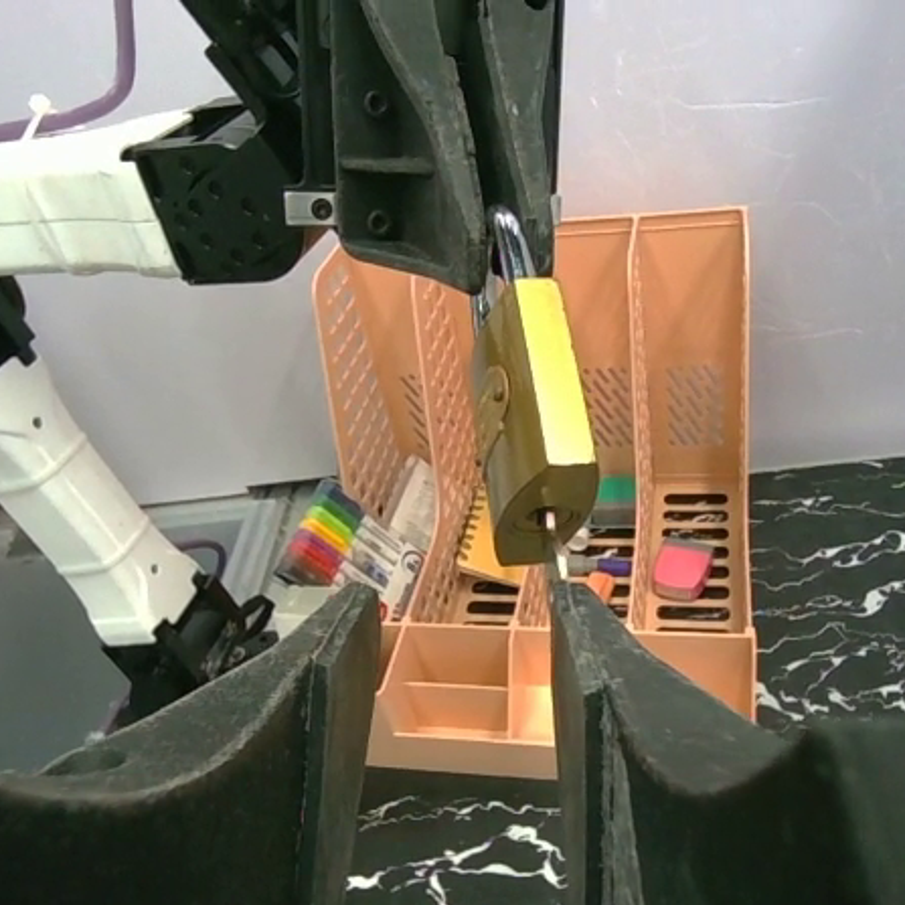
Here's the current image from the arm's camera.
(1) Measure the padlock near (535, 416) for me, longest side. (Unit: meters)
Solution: 0.071
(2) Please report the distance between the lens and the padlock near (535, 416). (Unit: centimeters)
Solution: 15.2
